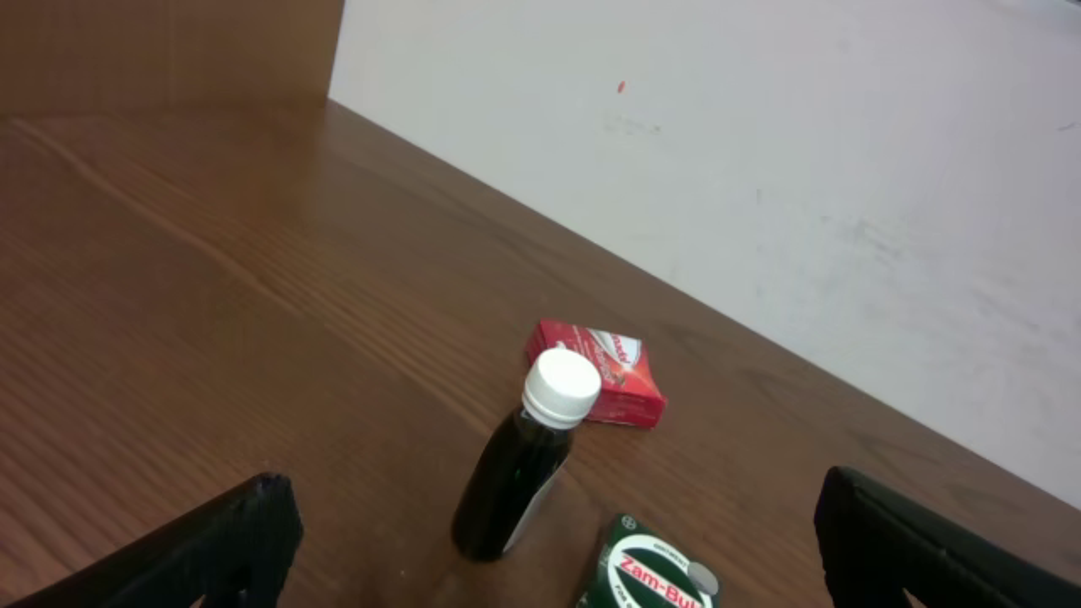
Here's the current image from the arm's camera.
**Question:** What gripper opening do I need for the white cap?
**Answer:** 1.1 in.

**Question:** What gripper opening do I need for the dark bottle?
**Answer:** 1.2 in.

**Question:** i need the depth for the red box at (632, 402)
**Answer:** 14.8 in.

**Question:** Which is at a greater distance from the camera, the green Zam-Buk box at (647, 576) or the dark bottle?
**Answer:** The green Zam-Buk box.

